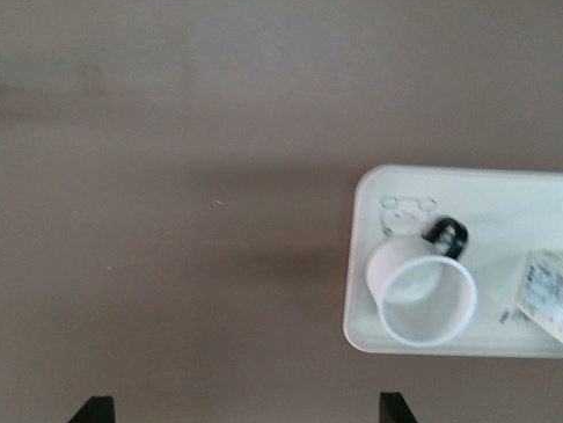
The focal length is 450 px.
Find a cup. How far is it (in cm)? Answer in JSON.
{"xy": [425, 292], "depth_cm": 52.0}
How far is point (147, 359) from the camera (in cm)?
53.6
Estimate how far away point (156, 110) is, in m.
0.46
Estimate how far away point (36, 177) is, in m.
0.47
